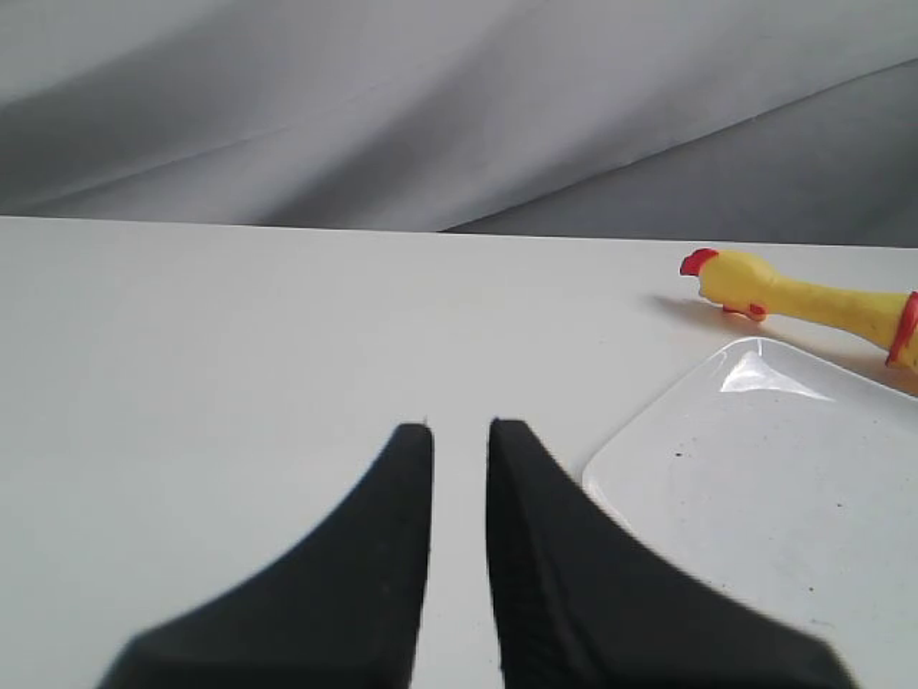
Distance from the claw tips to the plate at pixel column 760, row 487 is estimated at 31.7 cm.
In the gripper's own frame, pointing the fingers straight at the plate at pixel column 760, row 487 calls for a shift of 16.3 cm to the right and 15.1 cm down.
